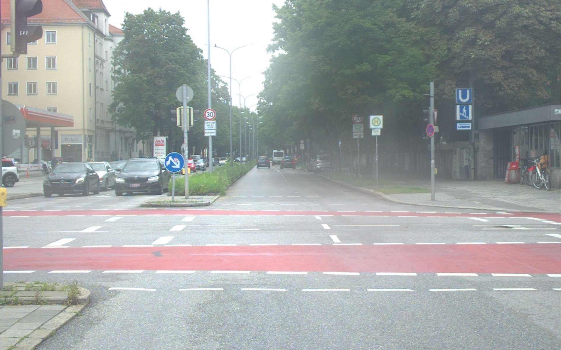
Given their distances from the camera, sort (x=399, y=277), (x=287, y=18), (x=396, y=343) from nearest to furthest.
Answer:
(x=396, y=343)
(x=399, y=277)
(x=287, y=18)

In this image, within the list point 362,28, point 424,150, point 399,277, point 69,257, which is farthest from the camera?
point 424,150

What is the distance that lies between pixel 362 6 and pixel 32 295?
38944 mm

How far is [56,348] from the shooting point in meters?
7.87

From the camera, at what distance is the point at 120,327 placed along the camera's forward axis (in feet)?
29.3

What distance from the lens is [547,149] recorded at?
38974 millimetres

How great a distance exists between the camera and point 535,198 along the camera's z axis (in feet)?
109

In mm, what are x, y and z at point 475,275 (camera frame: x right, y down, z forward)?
(2441, 1256, 12596)

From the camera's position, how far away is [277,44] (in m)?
73.9

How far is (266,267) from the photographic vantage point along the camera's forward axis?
13.7 meters

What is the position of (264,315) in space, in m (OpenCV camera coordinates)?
(-0.15, 1.33, 9.59)

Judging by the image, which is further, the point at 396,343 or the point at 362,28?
the point at 362,28

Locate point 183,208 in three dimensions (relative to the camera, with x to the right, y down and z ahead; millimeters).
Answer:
(-2711, 949, 28250)

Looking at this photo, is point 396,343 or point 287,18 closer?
point 396,343

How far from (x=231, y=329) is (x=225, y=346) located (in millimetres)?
860

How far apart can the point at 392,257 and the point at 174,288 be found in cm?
457

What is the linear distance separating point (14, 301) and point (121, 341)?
1922 mm

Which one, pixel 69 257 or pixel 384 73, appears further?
pixel 384 73

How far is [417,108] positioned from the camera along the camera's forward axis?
167 feet

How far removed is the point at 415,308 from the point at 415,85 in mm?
37452

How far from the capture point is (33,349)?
7742 millimetres

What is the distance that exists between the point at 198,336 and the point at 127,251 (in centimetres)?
757

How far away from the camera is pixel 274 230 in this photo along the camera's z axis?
20.1m
